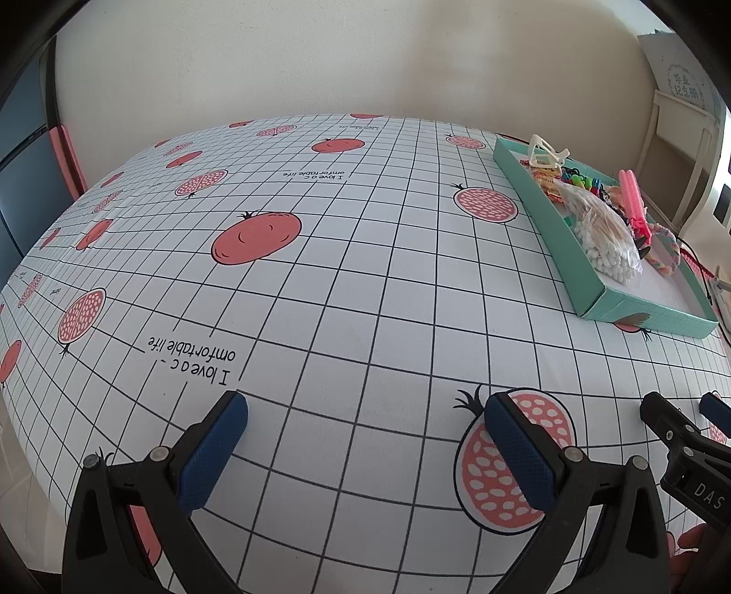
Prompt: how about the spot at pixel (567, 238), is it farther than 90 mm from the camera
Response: Yes.

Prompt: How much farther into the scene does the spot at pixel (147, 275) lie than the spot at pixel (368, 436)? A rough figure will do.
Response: 64 mm.

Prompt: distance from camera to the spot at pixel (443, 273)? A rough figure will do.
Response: 165 mm.

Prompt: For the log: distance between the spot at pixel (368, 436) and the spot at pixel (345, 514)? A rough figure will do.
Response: 34 mm.

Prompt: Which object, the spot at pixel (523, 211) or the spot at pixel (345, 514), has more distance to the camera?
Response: The spot at pixel (523, 211).

